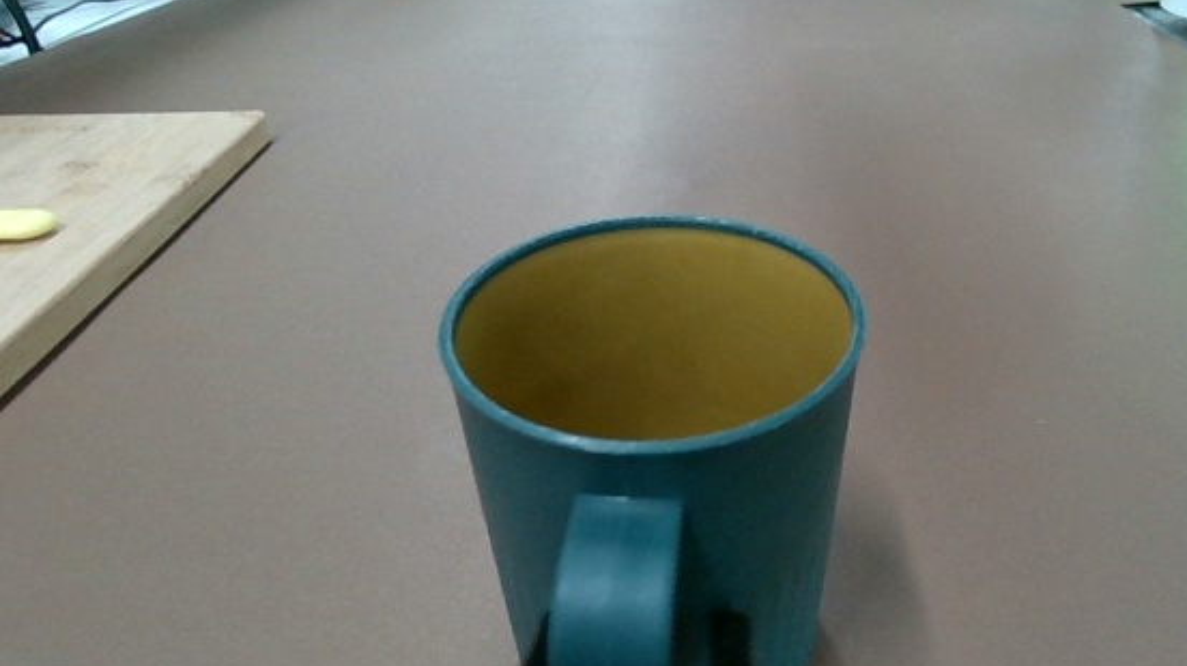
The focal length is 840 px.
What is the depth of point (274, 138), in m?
0.496
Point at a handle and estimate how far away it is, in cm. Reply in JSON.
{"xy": [613, 602], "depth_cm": 11.8}
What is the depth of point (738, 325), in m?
0.188
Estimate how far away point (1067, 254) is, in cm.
37.8
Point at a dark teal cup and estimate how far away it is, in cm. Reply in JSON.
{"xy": [652, 370], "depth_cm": 19.7}
